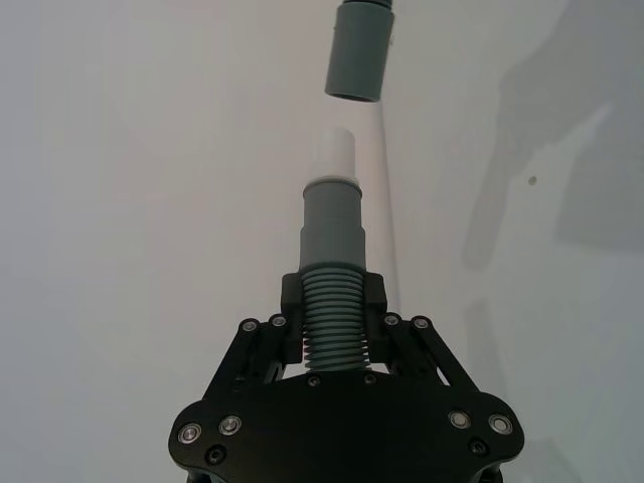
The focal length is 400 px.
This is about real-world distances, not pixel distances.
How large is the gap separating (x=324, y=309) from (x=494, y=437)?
0.068 metres

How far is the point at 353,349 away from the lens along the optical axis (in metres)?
0.138

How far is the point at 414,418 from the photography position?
9.1 cm

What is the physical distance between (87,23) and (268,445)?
0.438m

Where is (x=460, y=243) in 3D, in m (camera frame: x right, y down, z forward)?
(0.085, 0.000, 0.241)

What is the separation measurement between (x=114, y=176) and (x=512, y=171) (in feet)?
1.036

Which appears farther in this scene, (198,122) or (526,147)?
(198,122)

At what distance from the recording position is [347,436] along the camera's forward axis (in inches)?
3.43

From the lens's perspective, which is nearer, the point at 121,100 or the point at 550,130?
the point at 550,130

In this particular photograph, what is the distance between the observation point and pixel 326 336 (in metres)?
0.138

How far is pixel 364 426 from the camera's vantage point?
0.293ft

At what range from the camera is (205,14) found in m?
0.412

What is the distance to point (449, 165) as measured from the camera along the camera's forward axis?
0.876 feet

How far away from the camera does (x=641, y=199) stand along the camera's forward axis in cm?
16.1

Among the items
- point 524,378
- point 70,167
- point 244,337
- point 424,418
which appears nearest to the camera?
point 424,418

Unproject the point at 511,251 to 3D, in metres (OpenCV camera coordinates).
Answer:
(0.101, 0.004, 0.209)

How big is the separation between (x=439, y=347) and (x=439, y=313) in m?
0.122
